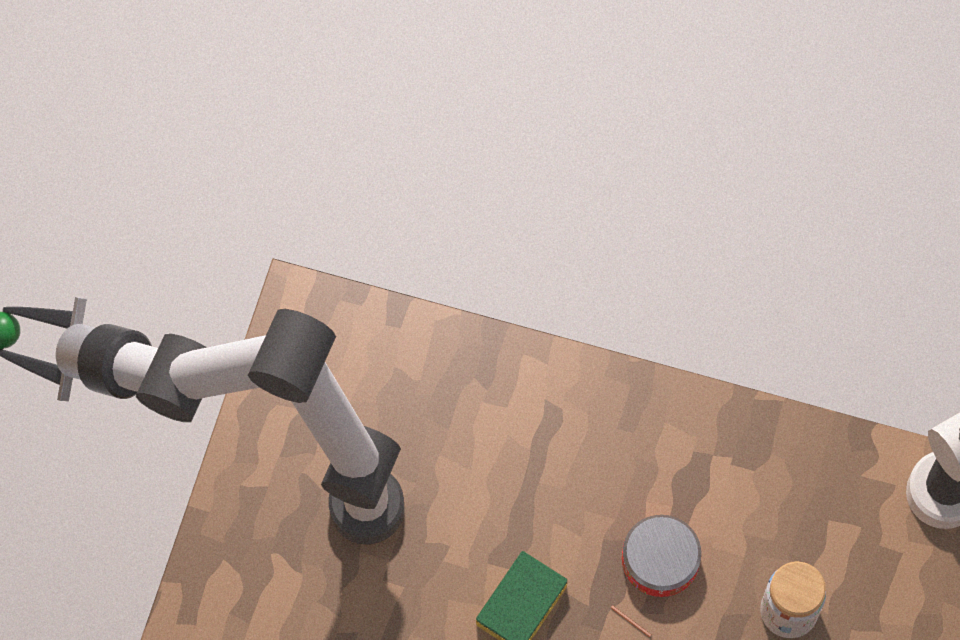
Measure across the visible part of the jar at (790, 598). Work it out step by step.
Actual size ≈ 6.0 cm
Endpoints: (766, 590), (821, 609)
Size in the image = √((821 − 766)² + (609 − 590)²) = 58 px
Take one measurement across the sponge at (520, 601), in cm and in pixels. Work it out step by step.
Actual size ≈ 6.1 cm
Endpoints: (498, 586), (545, 618)
Size in the image = √((545 − 498)² + (618 − 586)²) = 57 px
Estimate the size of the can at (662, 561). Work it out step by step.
Actual size ≈ 8.8 cm
Endpoints: (662, 515), (662, 596)
Size in the image = 596 − 515 = 81 px
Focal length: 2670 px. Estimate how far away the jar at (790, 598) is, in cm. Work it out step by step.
Distance from the camera = focal length × actual size / size in the image = 2670 × 6.0 / 58 = 276.2 cm
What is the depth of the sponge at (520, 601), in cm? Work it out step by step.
Distance from the camera = focal length × actual size / size in the image = 2670 × 6.1 / 57 = 285.7 cm
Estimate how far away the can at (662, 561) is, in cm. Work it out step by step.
Distance from the camera = focal length × actual size / size in the image = 2670 × 8.8 / 81 = 290.1 cm
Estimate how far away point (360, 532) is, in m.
2.889
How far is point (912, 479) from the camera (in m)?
2.910
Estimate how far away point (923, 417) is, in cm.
386.4
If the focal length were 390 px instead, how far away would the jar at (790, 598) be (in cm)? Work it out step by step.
Distance from the camera = focal length × actual size / size in the image = 390 × 6.0 / 58 = 40.3 cm
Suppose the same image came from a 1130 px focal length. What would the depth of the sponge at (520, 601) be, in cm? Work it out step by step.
Distance from the camera = focal length × actual size / size in the image = 1130 × 6.1 / 57 = 120.9 cm
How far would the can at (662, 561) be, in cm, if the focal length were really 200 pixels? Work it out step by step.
Distance from the camera = focal length × actual size / size in the image = 200 × 8.8 / 81 = 21.7 cm
